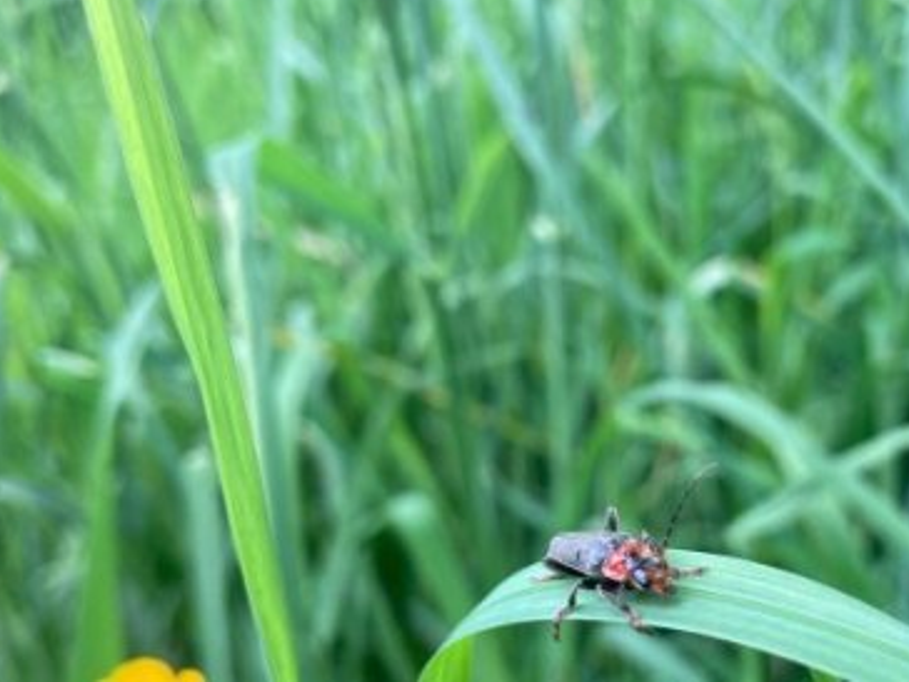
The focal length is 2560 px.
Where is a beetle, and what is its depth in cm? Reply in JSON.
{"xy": [615, 563], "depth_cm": 21.7}
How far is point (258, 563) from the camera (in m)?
0.198
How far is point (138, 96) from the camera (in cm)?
17.9
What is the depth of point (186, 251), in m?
0.185
